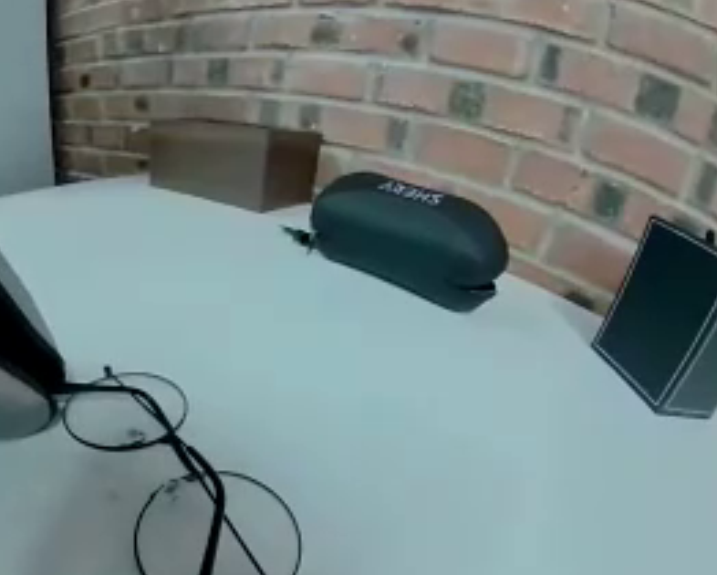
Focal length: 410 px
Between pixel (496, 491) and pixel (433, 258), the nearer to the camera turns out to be pixel (496, 491).
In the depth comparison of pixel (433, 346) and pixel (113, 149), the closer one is pixel (433, 346).
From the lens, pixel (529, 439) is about 0.214 m away.
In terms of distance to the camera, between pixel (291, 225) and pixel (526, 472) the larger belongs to pixel (291, 225).
